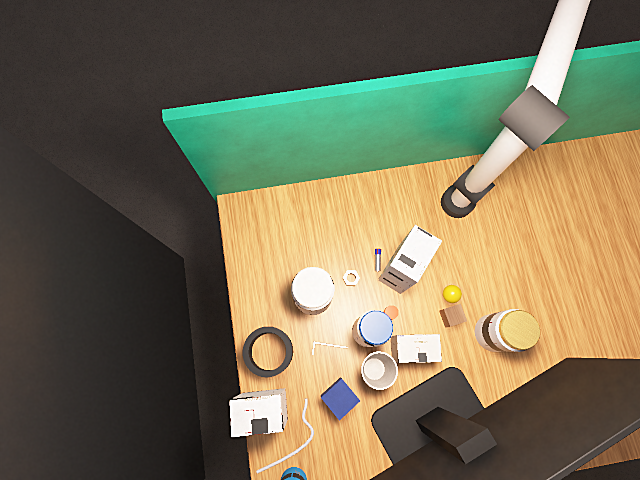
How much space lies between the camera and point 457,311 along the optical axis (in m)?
0.933

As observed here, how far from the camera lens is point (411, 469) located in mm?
738

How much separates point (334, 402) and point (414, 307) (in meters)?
0.267

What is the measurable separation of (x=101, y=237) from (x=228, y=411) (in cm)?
80.0

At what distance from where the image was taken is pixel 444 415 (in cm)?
82.8

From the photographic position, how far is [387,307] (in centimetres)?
95.0

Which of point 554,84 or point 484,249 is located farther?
point 484,249

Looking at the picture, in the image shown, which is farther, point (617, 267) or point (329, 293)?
point (617, 267)

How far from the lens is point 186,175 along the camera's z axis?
1688 millimetres

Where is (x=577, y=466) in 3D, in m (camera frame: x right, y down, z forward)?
(0.286, 0.252, 0.494)

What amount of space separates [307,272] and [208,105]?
346 millimetres

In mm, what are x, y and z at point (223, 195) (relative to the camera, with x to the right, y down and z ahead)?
(-224, -103, 1031)

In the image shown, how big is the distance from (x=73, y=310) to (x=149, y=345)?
1.210 feet

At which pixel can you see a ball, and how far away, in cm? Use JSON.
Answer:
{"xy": [452, 293], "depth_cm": 94.1}

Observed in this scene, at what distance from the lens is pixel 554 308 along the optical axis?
3.200 feet

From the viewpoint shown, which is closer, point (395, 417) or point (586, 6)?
point (586, 6)

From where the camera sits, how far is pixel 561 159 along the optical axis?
41.85 inches

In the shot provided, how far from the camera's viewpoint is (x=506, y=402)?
2.626 feet
